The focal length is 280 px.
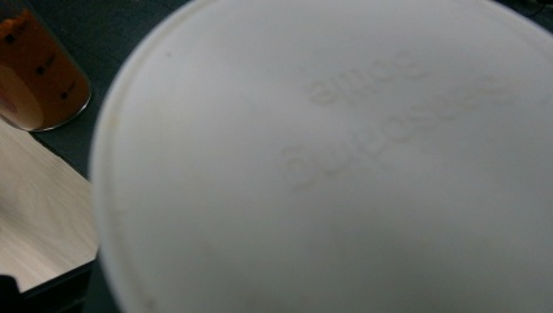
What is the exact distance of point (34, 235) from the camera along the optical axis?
0.410m

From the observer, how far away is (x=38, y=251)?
400 mm

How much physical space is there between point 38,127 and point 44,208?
29.1 cm

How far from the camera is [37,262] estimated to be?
1.290ft

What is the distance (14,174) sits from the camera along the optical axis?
1.490ft

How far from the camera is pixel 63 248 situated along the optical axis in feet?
1.322

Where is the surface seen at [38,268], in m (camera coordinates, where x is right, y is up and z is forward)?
(-0.328, -0.154, 0.390)

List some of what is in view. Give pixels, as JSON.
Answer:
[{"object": "jar", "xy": [39, 72]}]

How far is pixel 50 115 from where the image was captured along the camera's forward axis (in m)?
0.215

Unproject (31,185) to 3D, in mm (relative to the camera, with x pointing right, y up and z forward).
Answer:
(-387, -45, 446)

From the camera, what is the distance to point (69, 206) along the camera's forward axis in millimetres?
432

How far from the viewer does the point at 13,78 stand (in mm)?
188
